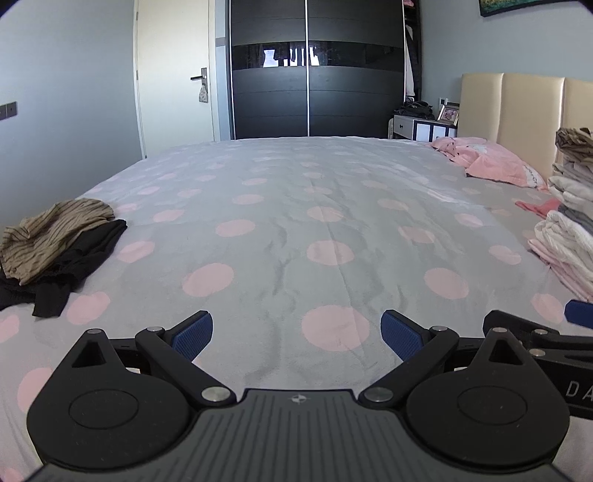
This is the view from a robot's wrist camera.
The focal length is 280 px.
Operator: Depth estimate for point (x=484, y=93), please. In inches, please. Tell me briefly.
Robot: Estimated at 44 inches.
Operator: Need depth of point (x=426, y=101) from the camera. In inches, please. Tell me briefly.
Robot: About 79 inches.
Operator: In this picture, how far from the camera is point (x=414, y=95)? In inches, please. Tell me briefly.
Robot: Looks like 82 inches.
